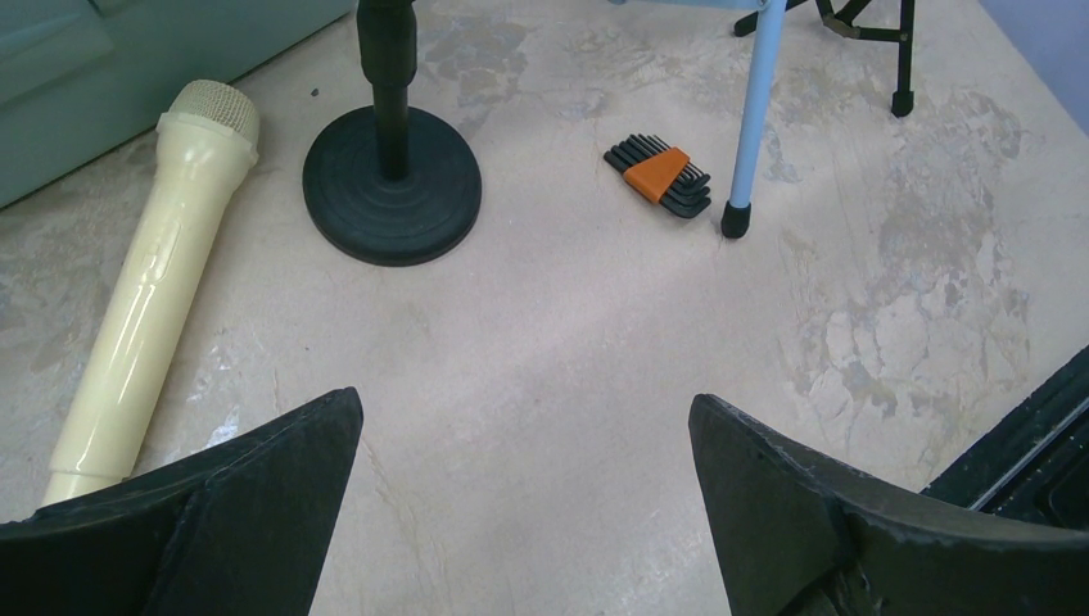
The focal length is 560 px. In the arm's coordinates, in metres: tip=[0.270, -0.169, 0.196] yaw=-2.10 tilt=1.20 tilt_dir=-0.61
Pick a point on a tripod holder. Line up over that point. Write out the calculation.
Tripod holder: at (391, 172)
Spot straight below the gripper: (470, 463)
Gap right in the picture ≈ -0.059 m
Gap up in the picture ≈ 0.162 m
Picture right, in the arm's axes = (cos(yaw), sin(yaw)) = (cos(-2.10), sin(-2.10)) = (-0.505, -0.863)
Picture up, in the arm's axes = (-sin(yaw), cos(yaw)) = (0.863, -0.505)
Move = gap right × picture right + gap up × picture up = -0.059 × (-0.505, -0.863) + 0.162 × (0.863, -0.505) = (0.170, -0.031) m
Target = tip + move = (0.270, -0.169) + (0.170, -0.031) = (0.440, -0.200) m
Length of the move = √(0.170² + (-0.031)²) = 0.173 m
Lined up to begin with (within 0.02 m)? 0.173 ≥ 0.02, so no
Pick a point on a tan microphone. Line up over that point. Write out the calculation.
Tan microphone: at (206, 153)
Spot straight below the gripper: (470, 463)
Gap right in the picture ≈ -0.154 m
Gap up in the picture ≈ 0.152 m
Picture right, in the arm's axes = (cos(yaw), sin(yaw)) = (cos(-2.10), sin(-2.10)) = (-0.505, -0.863)
Picture up, in the arm's axes = (-sin(yaw), cos(yaw)) = (0.863, -0.505)
Move = gap right × picture right + gap up × picture up = -0.154 × (-0.505, -0.863) + 0.152 × (0.863, -0.505) = (0.209, 0.056) m
Target = tip + move = (0.270, -0.169) + (0.209, 0.056) = (0.479, -0.113) m
Length of the move = √(0.209² + 0.056²) = 0.216 m
Lined up to begin with (within 0.02 m)? 0.216 ≥ 0.02, so no
